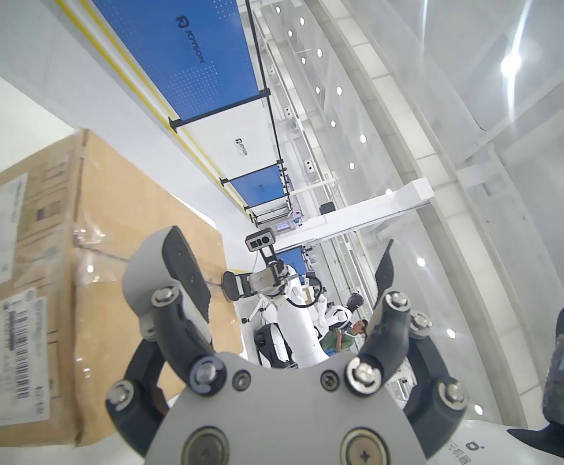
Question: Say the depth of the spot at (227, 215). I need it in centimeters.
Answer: Depth: 350.1 centimeters.

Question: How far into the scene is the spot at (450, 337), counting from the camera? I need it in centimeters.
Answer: Depth: 630.8 centimeters.

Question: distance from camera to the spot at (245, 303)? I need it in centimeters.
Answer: 283.1 centimeters, roughly.

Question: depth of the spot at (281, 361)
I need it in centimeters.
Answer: 248.1 centimeters from the camera.

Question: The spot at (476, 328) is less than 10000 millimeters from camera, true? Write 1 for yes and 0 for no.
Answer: 1

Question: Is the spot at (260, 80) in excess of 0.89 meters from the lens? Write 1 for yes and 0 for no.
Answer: 1

